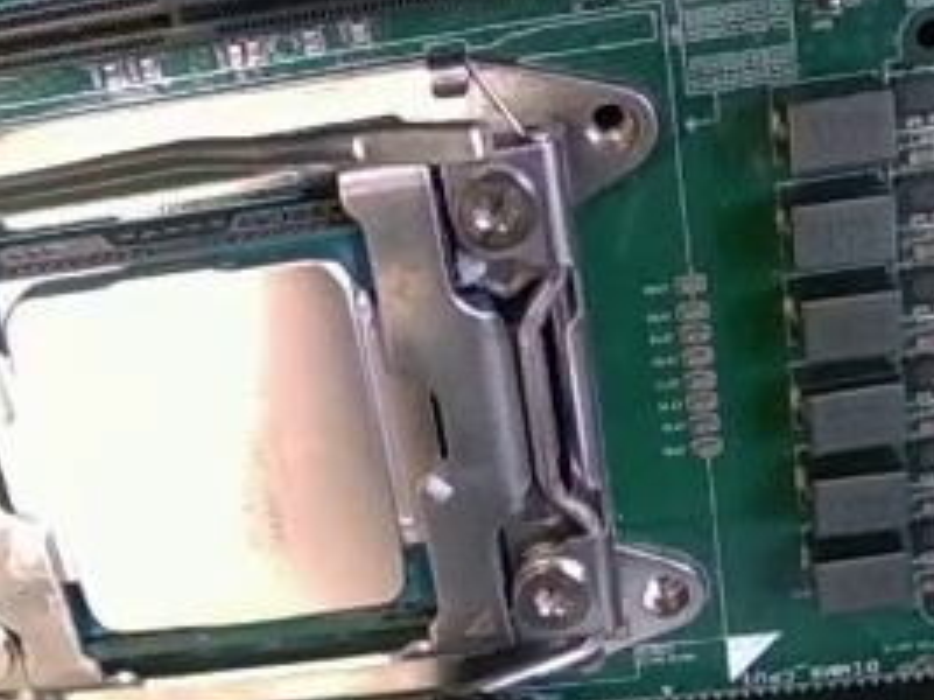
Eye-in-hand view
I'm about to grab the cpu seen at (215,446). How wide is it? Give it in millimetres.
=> 43 mm.
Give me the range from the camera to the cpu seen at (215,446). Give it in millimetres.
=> 151 mm.
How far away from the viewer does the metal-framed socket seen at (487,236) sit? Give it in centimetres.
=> 14.1 cm.
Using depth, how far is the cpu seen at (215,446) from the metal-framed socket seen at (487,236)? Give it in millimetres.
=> 38 mm.
